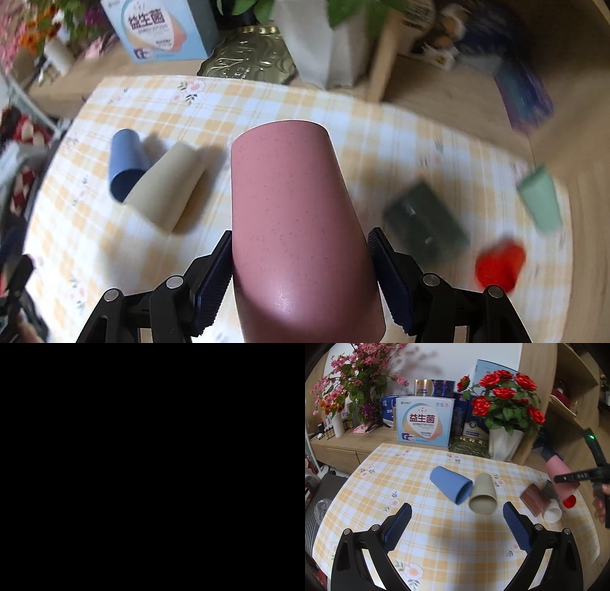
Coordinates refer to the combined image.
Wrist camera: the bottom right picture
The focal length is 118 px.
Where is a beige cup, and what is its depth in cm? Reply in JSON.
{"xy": [484, 493], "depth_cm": 25.5}
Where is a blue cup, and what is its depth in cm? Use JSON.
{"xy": [450, 484], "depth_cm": 28.1}
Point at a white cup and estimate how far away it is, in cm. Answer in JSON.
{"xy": [552, 513], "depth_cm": 27.7}
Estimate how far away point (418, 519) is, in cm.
25.3
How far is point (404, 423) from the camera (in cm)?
51.1
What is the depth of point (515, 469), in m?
0.48
